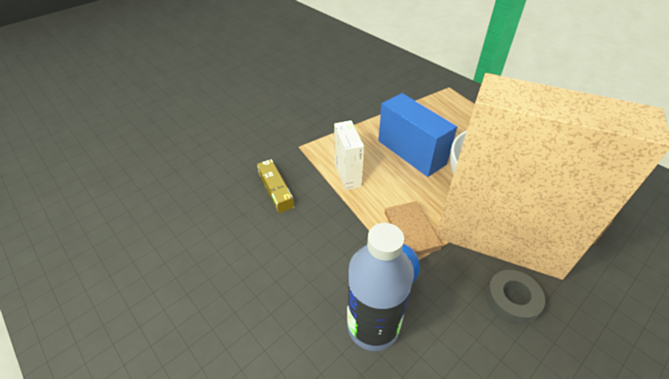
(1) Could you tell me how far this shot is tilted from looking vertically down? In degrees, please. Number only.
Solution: 43
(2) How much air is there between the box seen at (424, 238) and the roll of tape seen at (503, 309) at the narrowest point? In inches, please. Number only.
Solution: 2.9
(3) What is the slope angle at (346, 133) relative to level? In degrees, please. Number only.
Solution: 0
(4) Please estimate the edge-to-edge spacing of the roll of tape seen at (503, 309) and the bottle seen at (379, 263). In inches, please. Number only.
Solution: 4.4
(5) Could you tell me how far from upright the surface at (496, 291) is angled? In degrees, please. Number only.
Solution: 90
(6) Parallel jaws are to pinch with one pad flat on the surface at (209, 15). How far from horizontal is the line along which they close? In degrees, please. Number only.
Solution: 90
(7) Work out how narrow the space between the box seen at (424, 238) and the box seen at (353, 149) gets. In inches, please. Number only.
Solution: 2.4
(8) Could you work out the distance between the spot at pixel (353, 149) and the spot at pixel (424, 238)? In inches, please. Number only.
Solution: 6.2
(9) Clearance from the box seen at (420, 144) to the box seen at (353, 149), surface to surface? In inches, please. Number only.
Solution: 2.8
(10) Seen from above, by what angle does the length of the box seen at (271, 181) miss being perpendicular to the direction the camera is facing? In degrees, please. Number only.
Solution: 64
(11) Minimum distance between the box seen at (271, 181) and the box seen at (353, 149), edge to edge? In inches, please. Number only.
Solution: 3.3
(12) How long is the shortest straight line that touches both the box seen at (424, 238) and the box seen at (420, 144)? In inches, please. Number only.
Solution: 2.6
